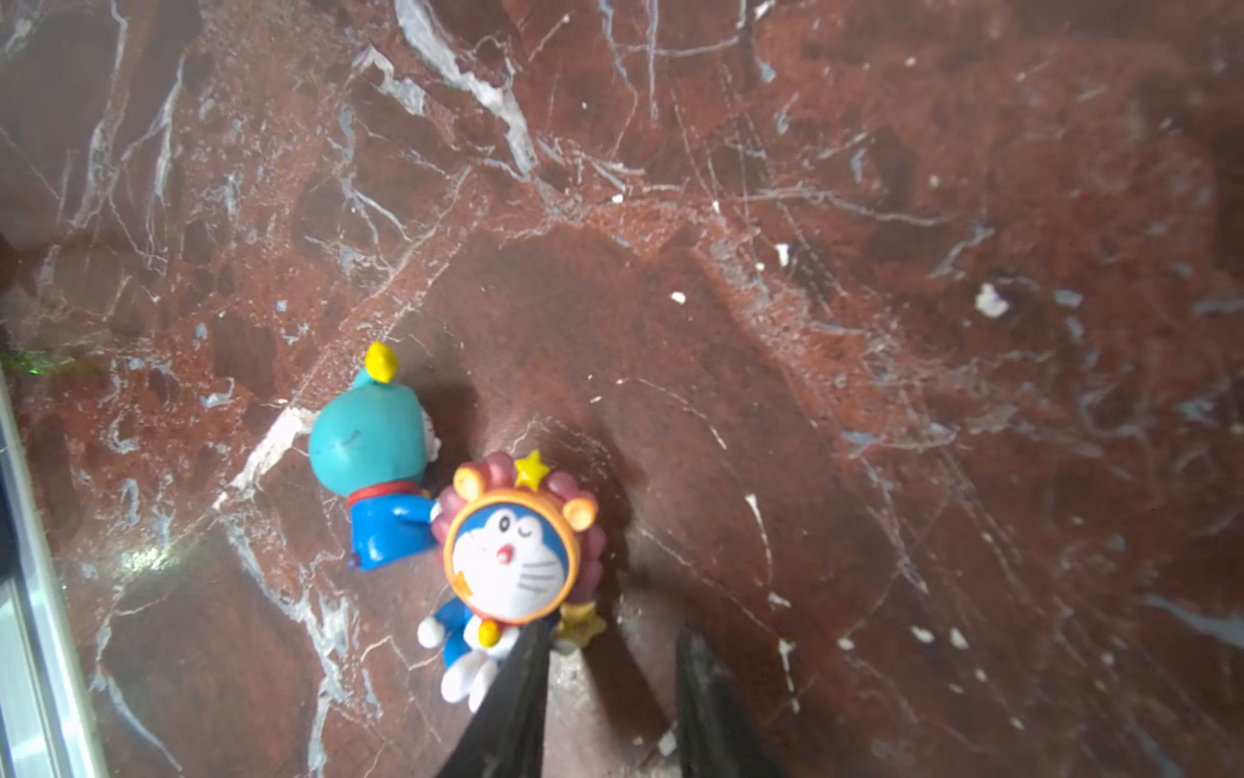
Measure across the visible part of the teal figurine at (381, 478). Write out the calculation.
Physical size: about 4.0 cm
Edge pixels: (350, 389), (408, 556)
Size in pixels = sqrt((408 - 350)^2 + (556 - 389)^2) = 177 px
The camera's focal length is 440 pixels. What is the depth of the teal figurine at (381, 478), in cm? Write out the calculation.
Depth = focal length * physical size / size in pixels = 440 * 4.0 / 177 = 9.9 cm
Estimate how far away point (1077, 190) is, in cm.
8.9
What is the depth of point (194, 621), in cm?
14.5
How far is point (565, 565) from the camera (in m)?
0.09
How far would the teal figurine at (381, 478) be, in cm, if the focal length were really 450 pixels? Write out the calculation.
Depth = focal length * physical size / size in pixels = 450 * 4.0 / 177 = 10.2 cm
